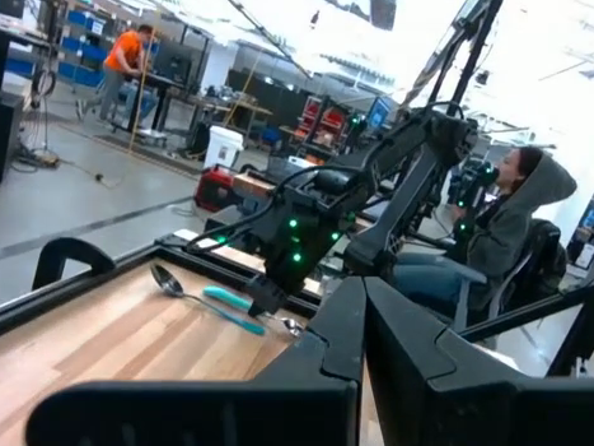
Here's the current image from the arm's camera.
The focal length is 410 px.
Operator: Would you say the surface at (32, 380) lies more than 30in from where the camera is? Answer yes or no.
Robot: No.
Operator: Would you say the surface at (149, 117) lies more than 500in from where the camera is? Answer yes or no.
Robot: No.
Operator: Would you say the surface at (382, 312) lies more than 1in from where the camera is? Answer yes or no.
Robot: Yes.
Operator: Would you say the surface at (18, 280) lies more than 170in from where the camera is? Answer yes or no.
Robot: No.
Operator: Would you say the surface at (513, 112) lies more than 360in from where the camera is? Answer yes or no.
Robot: No.
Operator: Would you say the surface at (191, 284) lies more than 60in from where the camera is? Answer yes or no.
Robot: No.
